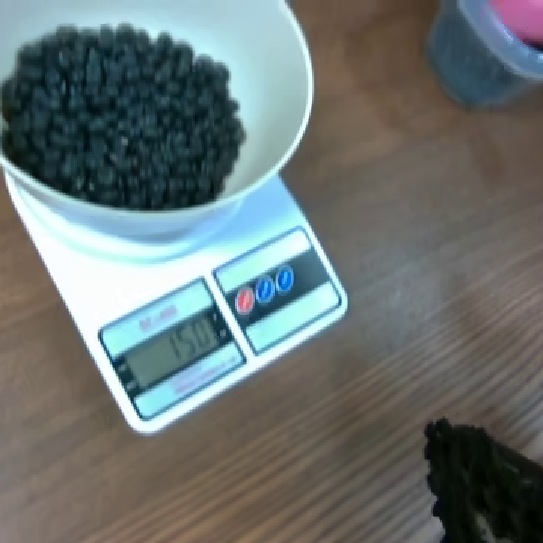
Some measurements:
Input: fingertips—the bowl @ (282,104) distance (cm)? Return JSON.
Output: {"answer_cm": 20.4}
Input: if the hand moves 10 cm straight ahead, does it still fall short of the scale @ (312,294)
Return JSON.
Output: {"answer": true}
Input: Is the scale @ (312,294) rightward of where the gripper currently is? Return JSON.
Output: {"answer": true}
